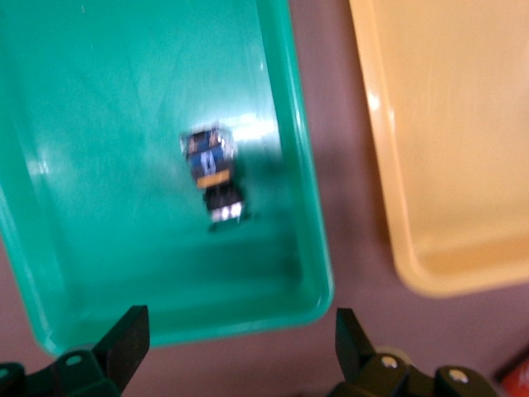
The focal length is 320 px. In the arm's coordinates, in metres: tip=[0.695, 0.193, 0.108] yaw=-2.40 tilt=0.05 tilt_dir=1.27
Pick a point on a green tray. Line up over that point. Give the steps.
Green tray: pixel (105, 80)
Where the gripper would land: (258, 252)
Offset right in the image: about -0.119 m
Offset up in the image: about 0.142 m
Image right, in the arm's axes = (cos(yaw), sin(yaw)) = (cos(-2.40), sin(-2.40)) = (-0.737, -0.675)
Image up, in the arm's axes = (-sin(yaw), cos(yaw)) = (0.675, -0.737)
Move = offset right * image right + offset up * image up = -0.119 * (-0.737, -0.675) + 0.142 * (0.675, -0.737) = (0.184, -0.024) m
Target = tip + move = (0.695, 0.193) + (0.184, -0.024) = (0.879, 0.169) m
Distance to move = sqrt(0.184^2 + (-0.024)^2) = 0.186 m
Lined up already (within 0.02 m)? 0.186 >= 0.02, so no
